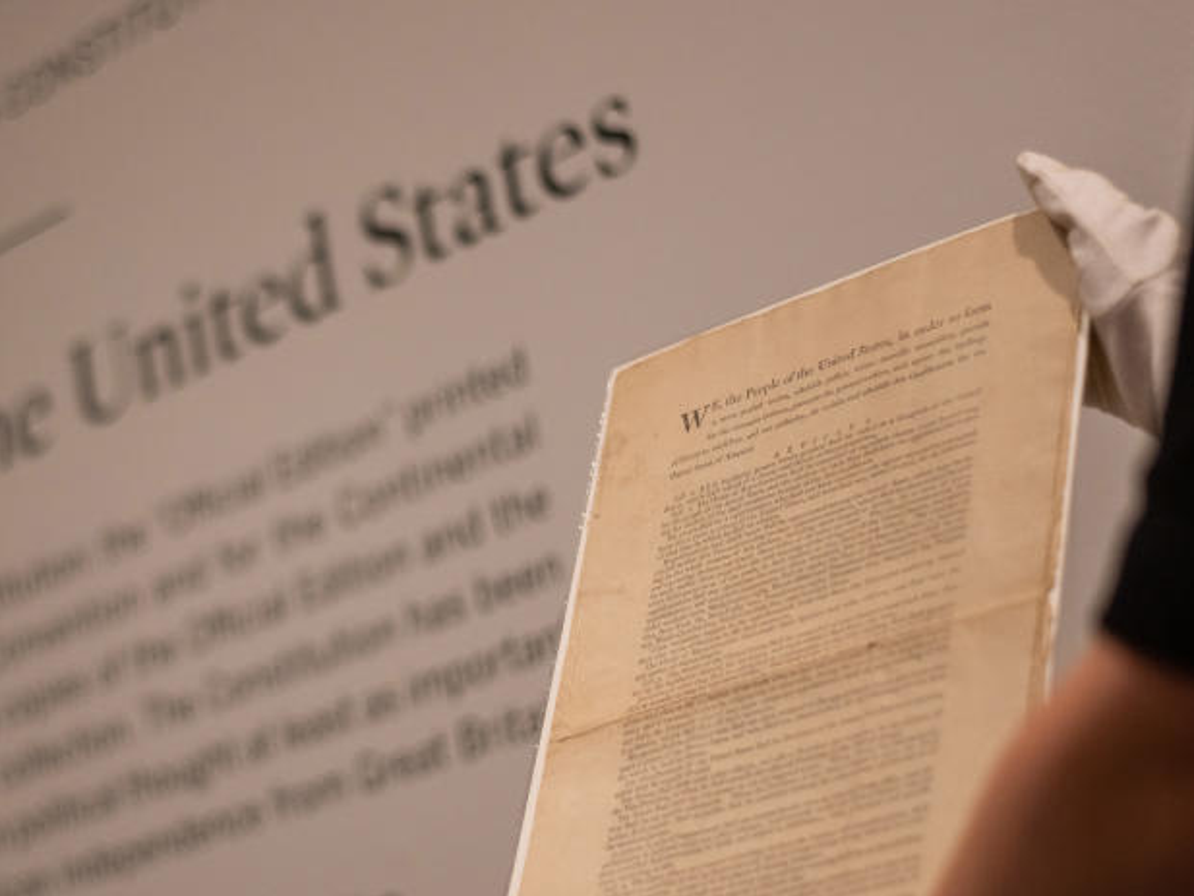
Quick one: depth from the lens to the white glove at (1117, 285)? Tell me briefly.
4.1 feet from the camera.
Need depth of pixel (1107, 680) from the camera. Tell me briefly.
Somewhere near 3.0 feet.
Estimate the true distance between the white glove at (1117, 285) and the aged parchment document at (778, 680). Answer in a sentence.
It's about 0.7 feet.
